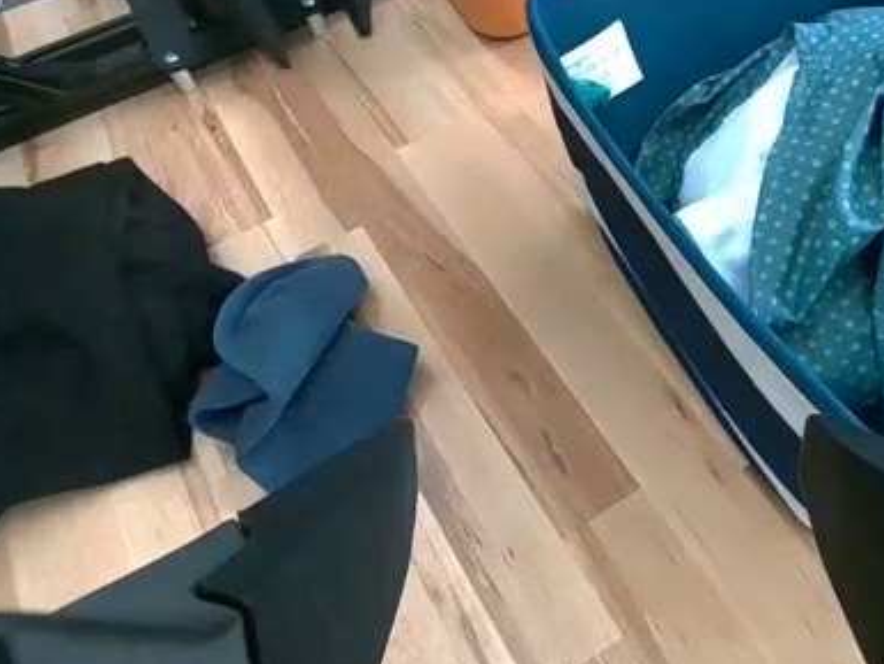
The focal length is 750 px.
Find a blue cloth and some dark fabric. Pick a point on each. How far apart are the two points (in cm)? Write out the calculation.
Blue cloth: at (304, 387), depth: about 37.2 cm
Dark fabric: at (10, 315), depth: about 37.7 cm
Offset across the image: about 15.7 cm
Depth offset = 37.7 - 37.2 = 0.5 cm
Total distance = sqrt(offset across the image^2 + depth offset^2) = sqrt(15.7^2 + 0.5^2) = 15.7 cm
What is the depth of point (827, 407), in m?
0.224
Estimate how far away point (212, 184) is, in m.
0.495
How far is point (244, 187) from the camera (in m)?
0.491
